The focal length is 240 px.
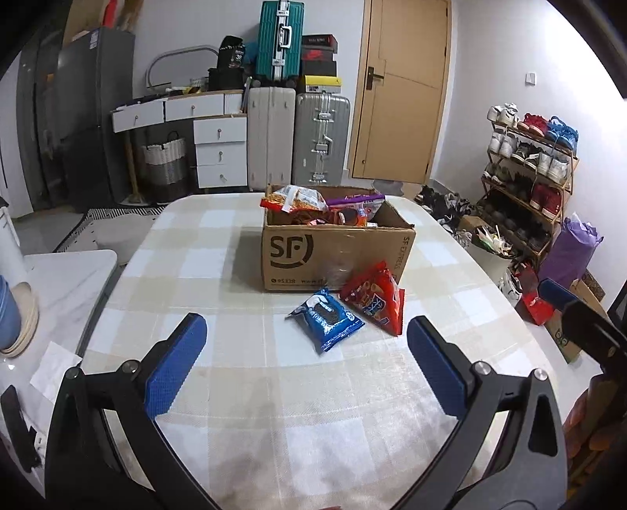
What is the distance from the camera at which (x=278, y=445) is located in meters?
0.20

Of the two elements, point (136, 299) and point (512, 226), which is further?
point (512, 226)

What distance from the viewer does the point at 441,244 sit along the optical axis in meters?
0.57

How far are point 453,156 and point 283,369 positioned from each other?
3201 millimetres

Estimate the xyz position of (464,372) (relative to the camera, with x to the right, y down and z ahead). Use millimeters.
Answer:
(56, 45, 63)

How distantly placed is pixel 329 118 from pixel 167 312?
1.81 m

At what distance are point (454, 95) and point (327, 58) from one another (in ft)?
6.16

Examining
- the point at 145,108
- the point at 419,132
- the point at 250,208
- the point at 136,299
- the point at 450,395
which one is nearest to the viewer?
the point at 450,395

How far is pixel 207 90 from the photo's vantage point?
5.114ft

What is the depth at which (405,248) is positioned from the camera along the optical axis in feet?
1.23

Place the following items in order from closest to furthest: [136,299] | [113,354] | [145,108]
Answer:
[113,354] < [136,299] < [145,108]

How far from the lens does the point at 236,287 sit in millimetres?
414

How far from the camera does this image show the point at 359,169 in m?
2.69

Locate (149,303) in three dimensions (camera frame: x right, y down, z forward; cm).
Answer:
(-28.3, 10.2, 35.9)

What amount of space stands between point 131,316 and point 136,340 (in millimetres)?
58

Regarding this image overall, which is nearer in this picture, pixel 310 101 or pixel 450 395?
pixel 450 395

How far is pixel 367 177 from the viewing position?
2.78m

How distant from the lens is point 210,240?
1.727 ft

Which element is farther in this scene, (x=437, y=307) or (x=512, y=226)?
(x=512, y=226)

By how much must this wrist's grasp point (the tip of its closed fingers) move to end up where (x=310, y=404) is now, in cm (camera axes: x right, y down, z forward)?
(0.5, 16.0, 12.1)

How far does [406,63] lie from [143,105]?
8.695ft

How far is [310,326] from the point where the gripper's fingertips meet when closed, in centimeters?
22.8

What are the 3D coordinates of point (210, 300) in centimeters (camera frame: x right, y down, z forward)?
(-16.6, 9.3, 38.4)

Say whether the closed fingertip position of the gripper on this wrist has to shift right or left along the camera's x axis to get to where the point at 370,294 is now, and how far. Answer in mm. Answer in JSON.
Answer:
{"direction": "right", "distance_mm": 101}

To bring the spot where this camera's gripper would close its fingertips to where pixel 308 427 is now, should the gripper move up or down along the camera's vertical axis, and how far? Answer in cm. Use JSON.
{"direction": "down", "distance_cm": 17.9}

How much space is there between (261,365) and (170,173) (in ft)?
6.33

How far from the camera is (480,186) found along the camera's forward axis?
2.09 meters
